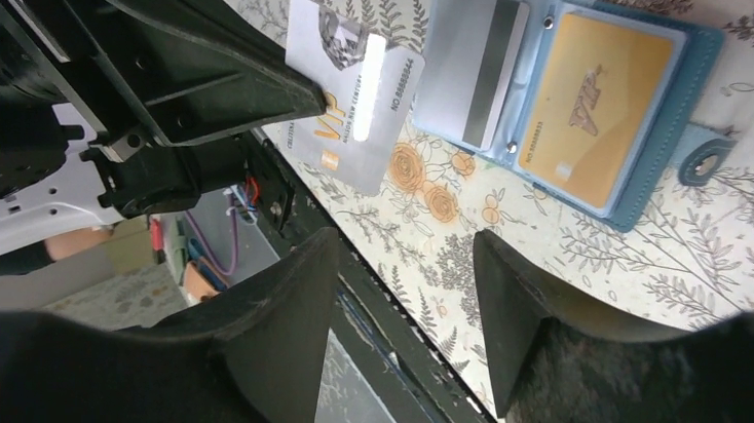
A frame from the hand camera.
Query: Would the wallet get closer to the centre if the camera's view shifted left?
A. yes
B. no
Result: B
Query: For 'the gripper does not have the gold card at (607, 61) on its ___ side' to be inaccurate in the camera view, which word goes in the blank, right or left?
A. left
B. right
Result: B
